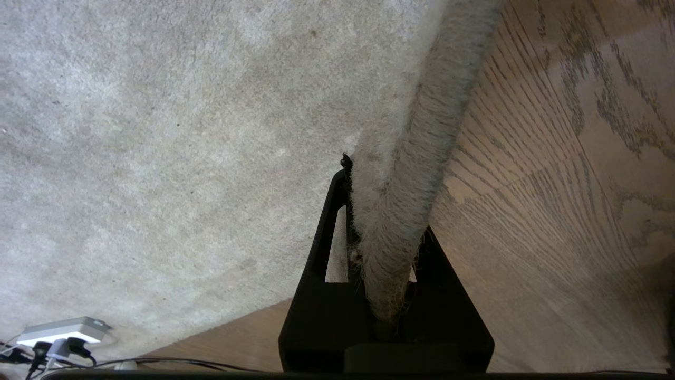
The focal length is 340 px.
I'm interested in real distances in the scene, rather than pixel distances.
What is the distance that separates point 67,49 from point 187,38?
0.101m

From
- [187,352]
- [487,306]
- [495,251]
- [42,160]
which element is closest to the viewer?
[42,160]

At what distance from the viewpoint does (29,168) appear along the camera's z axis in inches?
14.48

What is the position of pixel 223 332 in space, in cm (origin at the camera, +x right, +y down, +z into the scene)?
(-23.1, 27.6, 69.0)

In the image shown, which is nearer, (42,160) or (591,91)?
(591,91)

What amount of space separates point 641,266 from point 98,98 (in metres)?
0.639

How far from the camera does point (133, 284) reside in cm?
55.4

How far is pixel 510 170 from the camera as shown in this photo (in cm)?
34.3

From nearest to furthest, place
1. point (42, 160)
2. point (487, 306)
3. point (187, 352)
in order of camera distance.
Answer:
point (42, 160)
point (487, 306)
point (187, 352)

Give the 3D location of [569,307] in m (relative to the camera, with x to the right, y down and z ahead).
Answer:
(0.362, 0.177, 0.538)

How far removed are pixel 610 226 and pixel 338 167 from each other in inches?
12.50

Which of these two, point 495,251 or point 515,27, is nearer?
point 515,27

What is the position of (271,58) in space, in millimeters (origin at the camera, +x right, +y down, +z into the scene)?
(-52, -105, 266)

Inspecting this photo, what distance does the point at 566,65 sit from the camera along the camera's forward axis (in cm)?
26.0

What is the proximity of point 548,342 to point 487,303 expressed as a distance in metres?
0.207

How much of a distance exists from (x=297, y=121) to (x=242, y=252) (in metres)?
0.233

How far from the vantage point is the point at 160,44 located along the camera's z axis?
0.261m

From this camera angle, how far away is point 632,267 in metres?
0.443

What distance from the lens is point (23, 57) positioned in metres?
0.275

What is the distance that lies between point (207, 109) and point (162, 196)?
14.6cm

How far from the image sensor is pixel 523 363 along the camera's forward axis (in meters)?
0.747

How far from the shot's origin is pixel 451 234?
430mm
